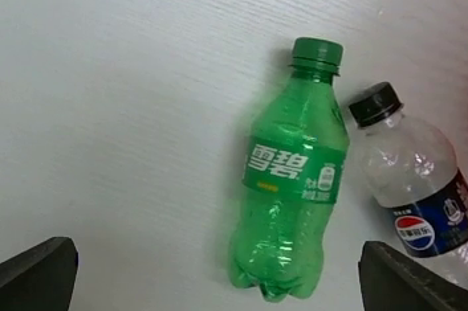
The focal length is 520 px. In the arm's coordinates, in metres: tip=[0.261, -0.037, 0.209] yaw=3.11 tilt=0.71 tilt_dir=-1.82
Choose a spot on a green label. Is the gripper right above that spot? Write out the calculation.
Green label: at (304, 171)
Spot straight below the gripper: (171, 160)
Offset right in the image ≈ 0.071 m
Offset up in the image ≈ 0.000 m
Image right, in the arm's axes = (cos(yaw), sin(yaw)) = (cos(3.11), sin(3.11)) = (-1.000, 0.032)
Image up, in the arm's axes = (-sin(yaw), cos(yaw)) = (-0.032, -1.000)
Move = offset right × image right + offset up × image up = 0.071 × (-1.000, 0.032) + 0.000 × (-0.032, -1.000) = (-0.071, 0.002) m
Target = tip + move = (0.261, -0.037) + (-0.071, 0.002) = (0.190, -0.035) m
Distance to move = √((-0.071)² + 0.002²) = 0.071 m
Lined up (within 0.02 m)? 0.071 ≥ 0.02, so no
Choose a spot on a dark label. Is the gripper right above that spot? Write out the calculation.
Dark label: at (436, 224)
Spot straight below the gripper: (171, 160)
Offset right in the image ≈ 0.160 m
Offset up in the image ≈ -0.036 m
Image right, in the arm's axes = (cos(yaw), sin(yaw)) = (cos(3.11), sin(3.11)) = (-1.000, 0.032)
Image up, in the arm's axes = (-sin(yaw), cos(yaw)) = (-0.032, -1.000)
Move = offset right × image right + offset up × image up = 0.160 × (-1.000, 0.032) + (-0.036) × (-0.032, -1.000) = (-0.159, 0.041) m
Target = tip + move = (0.261, -0.037) + (-0.159, 0.041) = (0.102, 0.004) m
Distance to move = √((-0.159)² + 0.041²) = 0.164 m
Lined up (within 0.02 m)? 0.164 ≥ 0.02, so no
